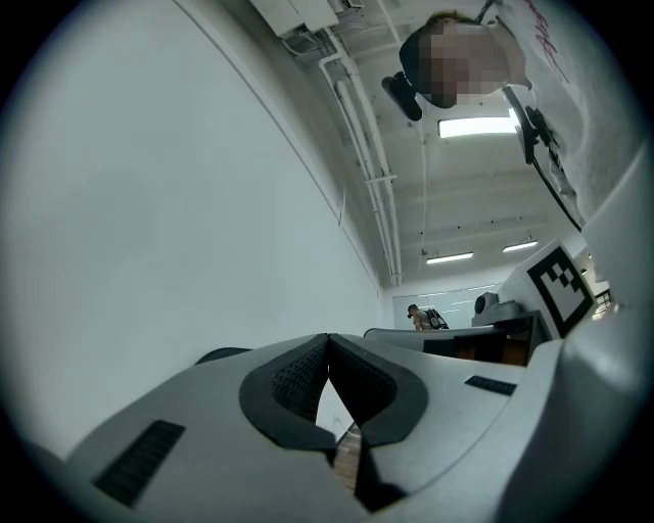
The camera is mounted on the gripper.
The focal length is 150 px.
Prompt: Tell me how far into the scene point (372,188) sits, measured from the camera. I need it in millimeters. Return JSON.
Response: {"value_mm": 1736}

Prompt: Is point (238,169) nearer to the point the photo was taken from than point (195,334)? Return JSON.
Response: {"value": false}

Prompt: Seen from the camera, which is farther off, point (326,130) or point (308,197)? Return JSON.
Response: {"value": "point (326,130)"}

